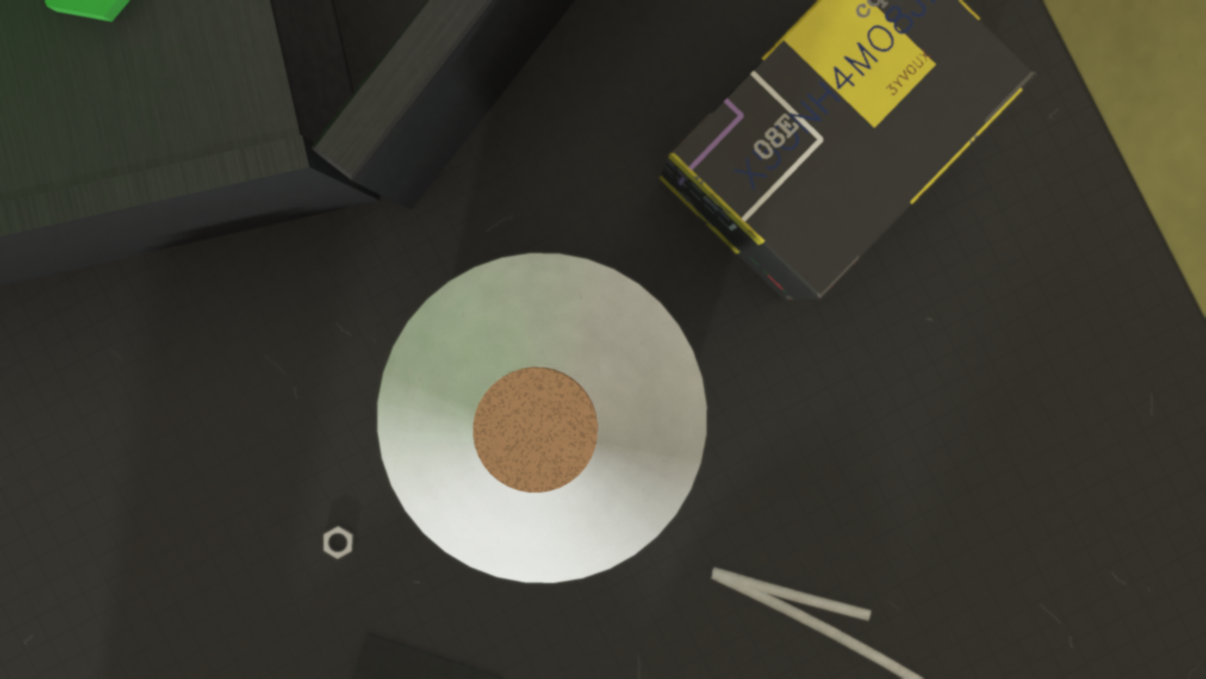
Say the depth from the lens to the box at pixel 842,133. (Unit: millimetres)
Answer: 836 mm
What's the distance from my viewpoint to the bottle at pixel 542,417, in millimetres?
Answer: 693 mm
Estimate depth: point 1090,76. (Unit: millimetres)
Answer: 1878 mm
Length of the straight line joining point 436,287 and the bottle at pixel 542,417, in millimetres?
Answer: 316 mm
